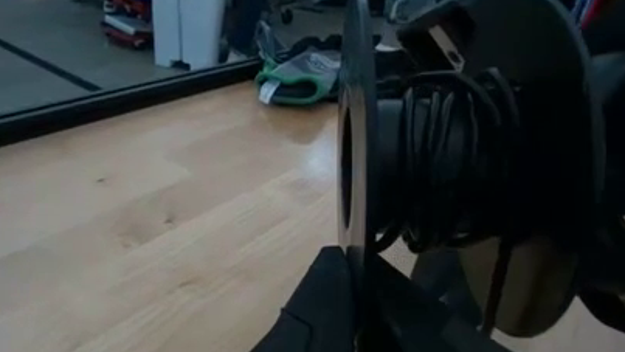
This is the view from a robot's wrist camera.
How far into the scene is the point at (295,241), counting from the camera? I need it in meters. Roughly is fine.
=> 0.33 m.
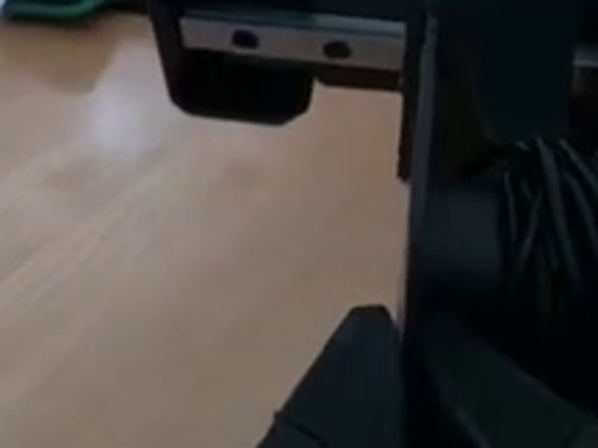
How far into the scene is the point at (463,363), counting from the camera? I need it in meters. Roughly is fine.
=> 0.09 m.
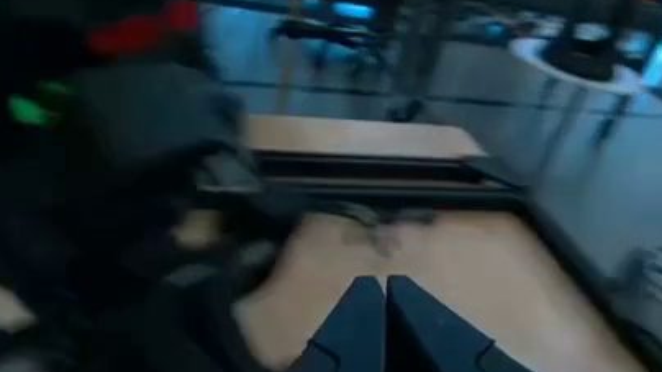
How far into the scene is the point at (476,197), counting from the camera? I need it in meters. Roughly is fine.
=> 0.54 m.
